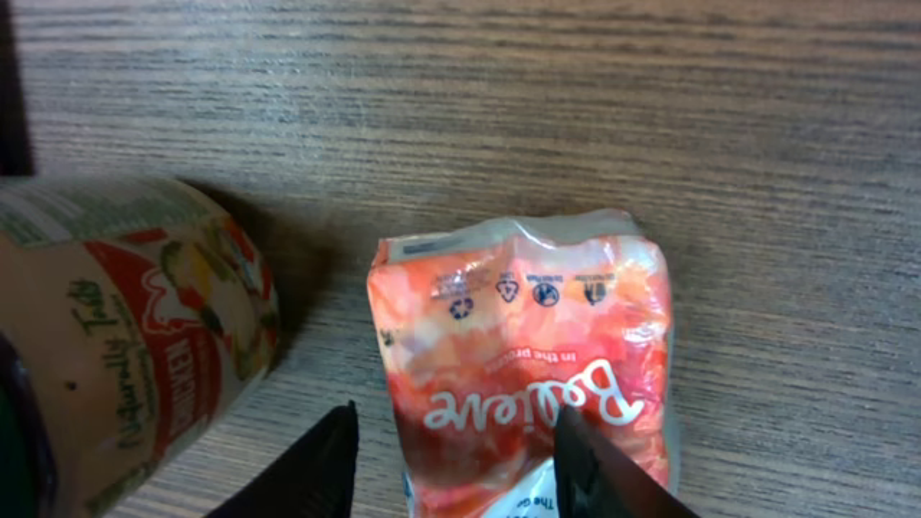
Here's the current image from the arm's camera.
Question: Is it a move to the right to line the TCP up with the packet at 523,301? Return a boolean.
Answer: True

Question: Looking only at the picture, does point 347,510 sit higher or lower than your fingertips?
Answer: Lower

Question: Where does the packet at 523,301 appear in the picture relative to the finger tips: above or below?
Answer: Above

